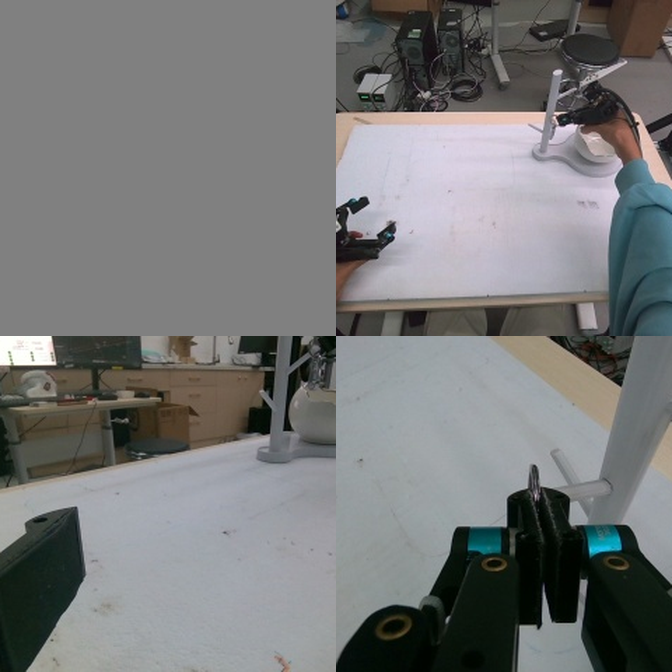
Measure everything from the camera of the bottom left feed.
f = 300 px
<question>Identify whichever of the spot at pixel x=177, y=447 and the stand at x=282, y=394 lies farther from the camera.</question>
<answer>the spot at pixel x=177, y=447</answer>
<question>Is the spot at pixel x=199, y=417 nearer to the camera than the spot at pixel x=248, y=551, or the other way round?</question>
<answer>the spot at pixel x=248, y=551</answer>
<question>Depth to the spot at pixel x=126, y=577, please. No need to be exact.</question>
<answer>22cm</answer>
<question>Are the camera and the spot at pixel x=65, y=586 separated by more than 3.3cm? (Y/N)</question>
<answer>Y</answer>
